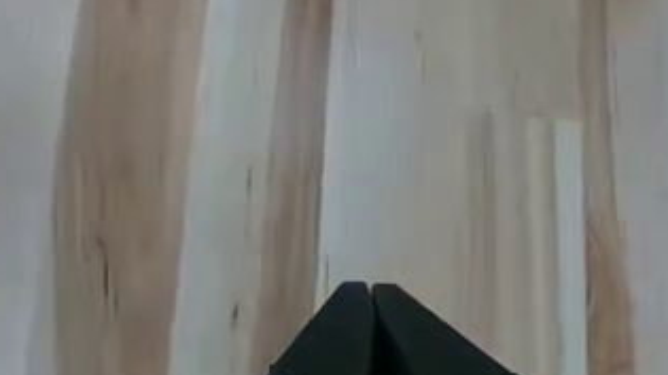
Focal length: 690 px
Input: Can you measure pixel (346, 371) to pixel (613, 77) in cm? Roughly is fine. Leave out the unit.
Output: 20
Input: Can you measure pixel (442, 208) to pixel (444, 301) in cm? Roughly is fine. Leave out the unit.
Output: 3
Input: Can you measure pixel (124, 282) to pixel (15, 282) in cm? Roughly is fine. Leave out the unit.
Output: 3
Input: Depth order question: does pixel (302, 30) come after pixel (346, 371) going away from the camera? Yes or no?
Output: Yes
